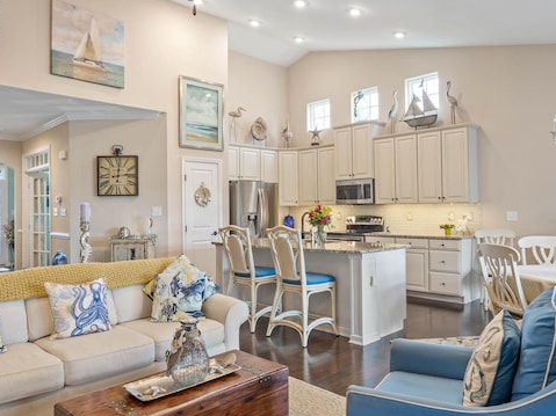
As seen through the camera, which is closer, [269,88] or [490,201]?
[490,201]

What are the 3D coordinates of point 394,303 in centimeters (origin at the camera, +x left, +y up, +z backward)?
(-114, -93, -445)

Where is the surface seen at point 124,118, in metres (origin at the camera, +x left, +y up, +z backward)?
(2.08, 1.21, -5.99)

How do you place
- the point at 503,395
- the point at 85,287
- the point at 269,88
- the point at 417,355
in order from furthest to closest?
the point at 269,88
the point at 85,287
the point at 417,355
the point at 503,395

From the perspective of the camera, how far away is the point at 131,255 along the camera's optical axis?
577 centimetres

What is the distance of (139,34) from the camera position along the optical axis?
5581 mm

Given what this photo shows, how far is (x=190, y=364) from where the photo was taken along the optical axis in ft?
7.03

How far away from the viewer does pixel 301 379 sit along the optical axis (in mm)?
3262

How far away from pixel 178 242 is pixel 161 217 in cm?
42

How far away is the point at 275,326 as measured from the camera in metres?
4.61

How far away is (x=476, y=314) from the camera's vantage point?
5.19m

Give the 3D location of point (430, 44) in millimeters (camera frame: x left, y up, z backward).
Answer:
(-2142, 2310, -6260)

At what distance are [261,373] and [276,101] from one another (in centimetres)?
673

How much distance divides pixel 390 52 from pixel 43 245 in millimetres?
6336

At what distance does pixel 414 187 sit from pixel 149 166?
3750 mm

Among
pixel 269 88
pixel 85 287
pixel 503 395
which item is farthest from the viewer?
pixel 269 88

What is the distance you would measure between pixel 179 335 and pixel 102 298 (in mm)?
1155

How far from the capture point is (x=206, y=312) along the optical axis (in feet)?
11.0

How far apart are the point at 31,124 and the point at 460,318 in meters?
6.54

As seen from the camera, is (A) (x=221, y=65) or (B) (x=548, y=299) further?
(A) (x=221, y=65)

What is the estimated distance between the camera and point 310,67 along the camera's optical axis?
817 cm

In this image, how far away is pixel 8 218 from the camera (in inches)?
412

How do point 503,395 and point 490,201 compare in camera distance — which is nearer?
point 503,395
